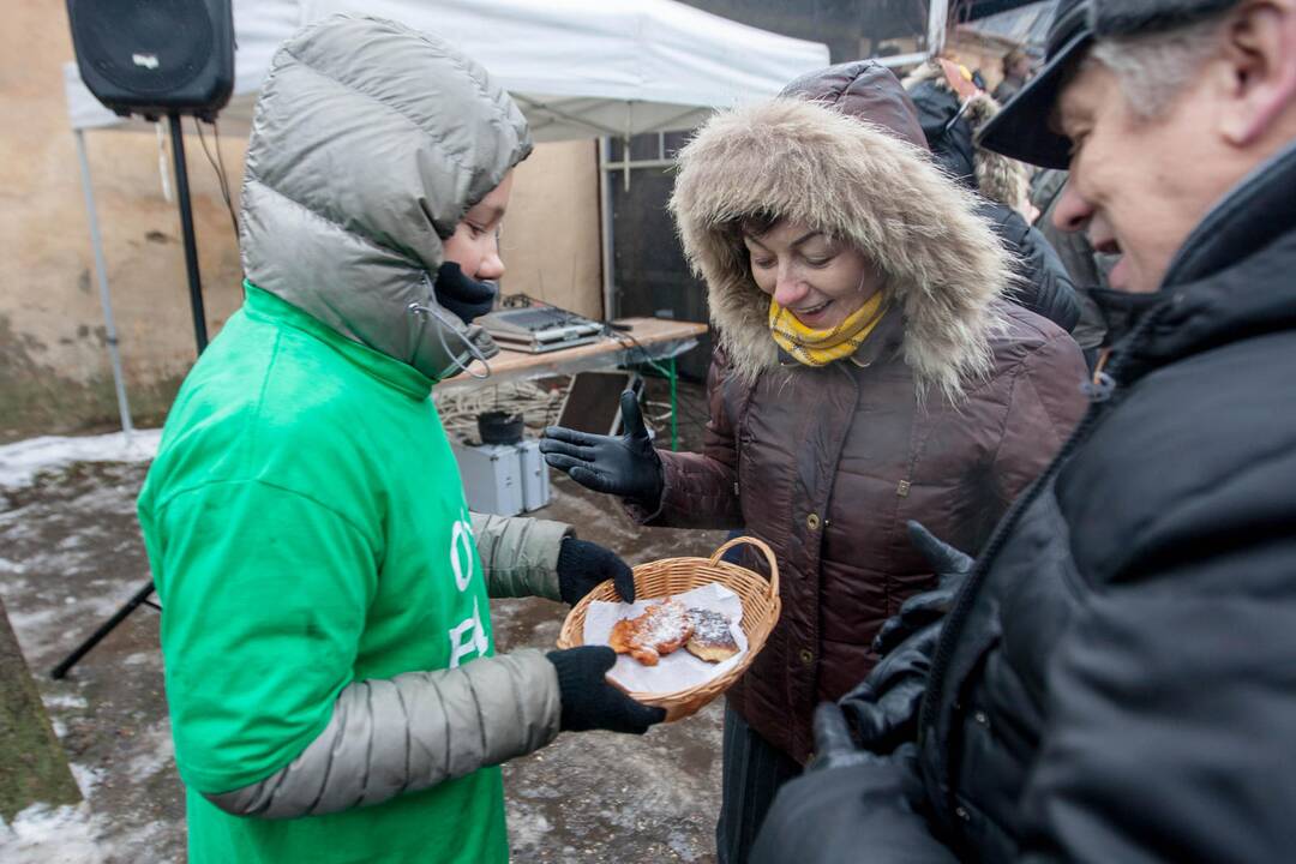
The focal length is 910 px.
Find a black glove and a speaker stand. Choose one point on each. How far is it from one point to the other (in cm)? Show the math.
Black glove: at (925, 600), depth ~ 82.1 cm
Speaker stand: at (201, 346), depth ~ 185.0 cm
Difference across the image ~ 119.7 cm
Depth difference = 185.0 - 82.1 = 102.9 cm
Straight-line distance = sqrt(difference across the image**2 + depth difference**2) = sqrt(119.7**2 + 102.9**2) = 157.8 cm
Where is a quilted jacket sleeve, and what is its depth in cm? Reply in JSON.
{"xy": [412, 736], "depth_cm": 72.6}
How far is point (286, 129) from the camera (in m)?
0.720
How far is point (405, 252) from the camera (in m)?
0.746
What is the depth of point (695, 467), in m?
1.256
